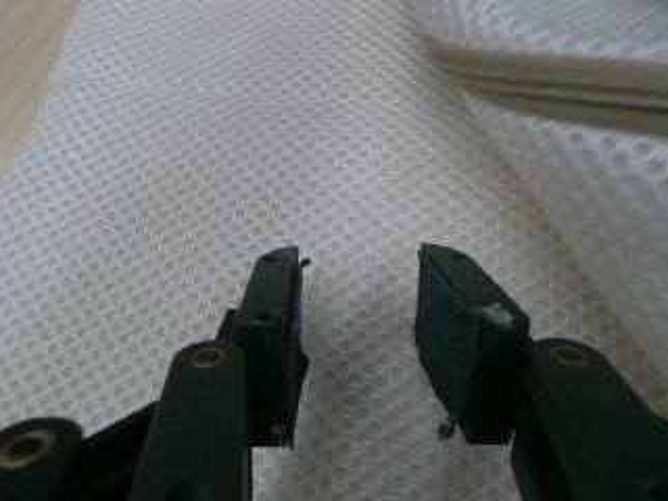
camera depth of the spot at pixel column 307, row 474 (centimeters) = 12
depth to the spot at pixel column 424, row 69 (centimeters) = 16
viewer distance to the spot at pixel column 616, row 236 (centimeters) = 12
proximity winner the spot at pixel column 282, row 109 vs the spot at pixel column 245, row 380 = spot at pixel column 245, row 380
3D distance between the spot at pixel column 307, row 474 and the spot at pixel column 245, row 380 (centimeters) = 7
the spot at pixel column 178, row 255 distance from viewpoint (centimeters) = 14
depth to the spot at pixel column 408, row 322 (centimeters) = 13
